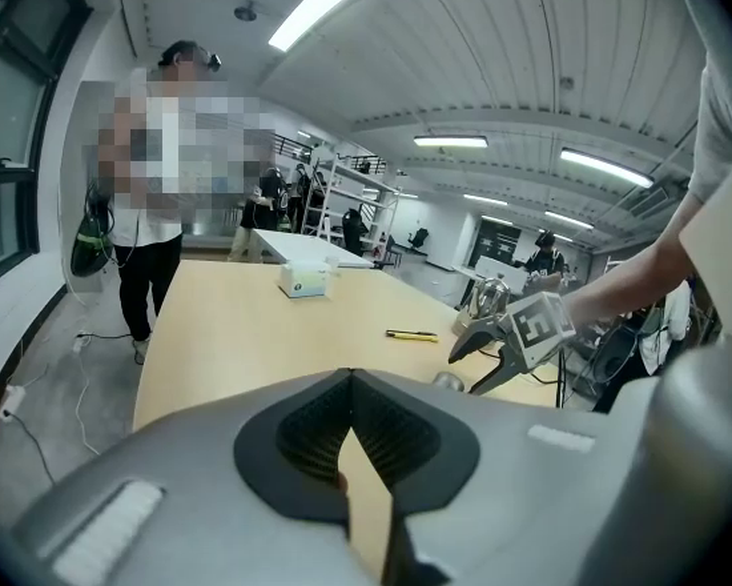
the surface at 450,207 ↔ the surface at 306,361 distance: 614 centimetres.
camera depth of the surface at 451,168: 382 centimetres.
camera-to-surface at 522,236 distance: 481 centimetres.
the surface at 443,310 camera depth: 83 centimetres.
